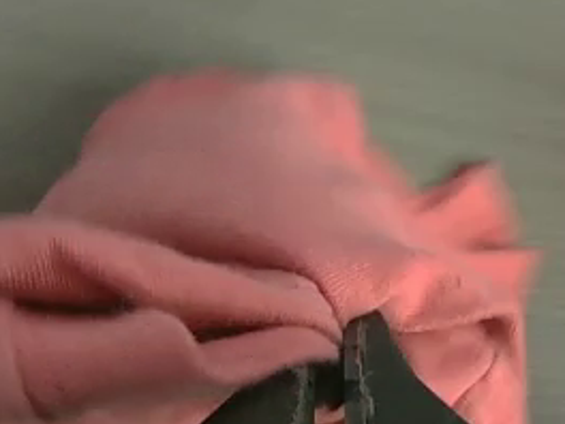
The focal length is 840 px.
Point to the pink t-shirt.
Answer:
(204,285)

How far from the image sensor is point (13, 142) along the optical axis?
35.0 centimetres

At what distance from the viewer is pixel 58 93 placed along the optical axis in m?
0.361

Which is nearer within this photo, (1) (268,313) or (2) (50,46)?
(1) (268,313)

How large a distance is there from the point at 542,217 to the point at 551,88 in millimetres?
84

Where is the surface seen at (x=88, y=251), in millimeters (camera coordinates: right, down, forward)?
(-36, 7, 162)

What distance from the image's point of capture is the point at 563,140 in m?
0.538

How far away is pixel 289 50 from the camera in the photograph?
424mm

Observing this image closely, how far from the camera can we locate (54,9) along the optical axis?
361mm

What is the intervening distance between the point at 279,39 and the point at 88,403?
11.43 inches

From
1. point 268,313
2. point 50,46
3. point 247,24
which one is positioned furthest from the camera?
point 247,24

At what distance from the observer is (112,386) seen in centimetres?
15.6

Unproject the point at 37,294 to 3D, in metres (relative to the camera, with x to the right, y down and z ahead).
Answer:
(-0.047, 0.016, 0.168)

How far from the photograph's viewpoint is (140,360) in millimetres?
153

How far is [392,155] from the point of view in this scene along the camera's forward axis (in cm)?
45.8

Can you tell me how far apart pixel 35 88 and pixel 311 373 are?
27.0 centimetres

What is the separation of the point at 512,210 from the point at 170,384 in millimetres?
393

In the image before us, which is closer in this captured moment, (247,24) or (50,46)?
(50,46)
